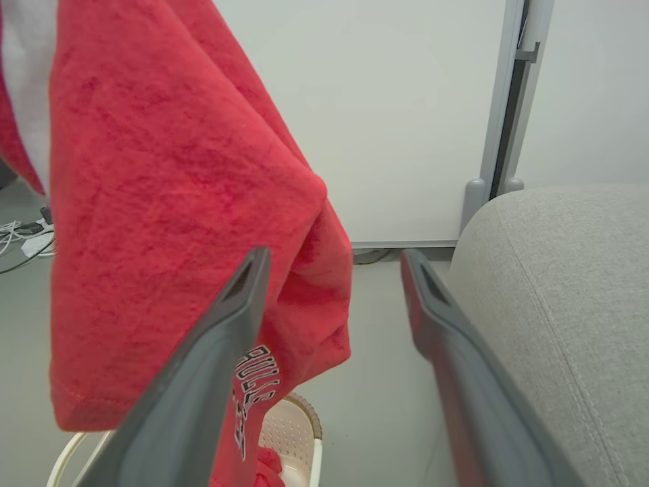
Operator: Depth check: is the surface at <640, 387> in front of the surface at <331, 397> from the camera's point of view?
A: No
B: Yes
Robot: B
Operator: What's farther from the viewpoint: the surface at <587, 376> or the surface at <347, 181>?
A: the surface at <347, 181>
B: the surface at <587, 376>
Robot: A
Operator: Range to the surface at <575, 350>?
A: 9.2 inches
B: 4.0 inches
C: 2.7 inches
D: 6.1 inches
Robot: A
Operator: Please tell me the depth of the surface at <433, 24> as seen from the camera.
A: 21.7 inches
B: 34.2 inches
C: 13.7 inches
Robot: A
Operator: Tell me the distance from the viewpoint to the surface at <524, 308>.
A: 16.7 inches
B: 11.4 inches
Robot: B
Operator: Give an estimate of the distance between the surface at <575, 350> and the surface at <640, 387>.
A: 1.7 inches
B: 3.0 inches
Robot: A
